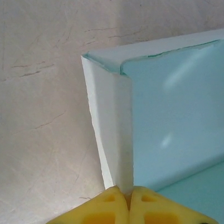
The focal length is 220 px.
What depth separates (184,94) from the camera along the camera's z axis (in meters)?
0.134

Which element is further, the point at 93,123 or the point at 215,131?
the point at 215,131

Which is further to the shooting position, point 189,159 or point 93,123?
point 189,159

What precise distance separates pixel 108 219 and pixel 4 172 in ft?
0.222

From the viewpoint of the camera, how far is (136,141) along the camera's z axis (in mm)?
131

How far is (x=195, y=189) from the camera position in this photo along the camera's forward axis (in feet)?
0.477

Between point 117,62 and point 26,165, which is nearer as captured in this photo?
point 117,62

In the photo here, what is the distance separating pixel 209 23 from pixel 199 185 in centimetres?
12.5

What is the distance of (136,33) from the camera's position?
14.1cm

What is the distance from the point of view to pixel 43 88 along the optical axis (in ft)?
0.388

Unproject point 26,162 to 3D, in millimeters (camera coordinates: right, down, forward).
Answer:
(-44, 26, 116)

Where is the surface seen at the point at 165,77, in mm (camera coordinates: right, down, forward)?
(31, -20, 126)

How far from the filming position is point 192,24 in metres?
0.162

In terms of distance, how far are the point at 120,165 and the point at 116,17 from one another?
9.1cm

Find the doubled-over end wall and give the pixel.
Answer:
(114, 145)

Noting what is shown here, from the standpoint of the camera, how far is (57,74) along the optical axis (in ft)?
0.396

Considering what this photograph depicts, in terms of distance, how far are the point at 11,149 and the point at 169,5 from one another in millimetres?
135

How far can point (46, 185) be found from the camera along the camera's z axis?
121 mm
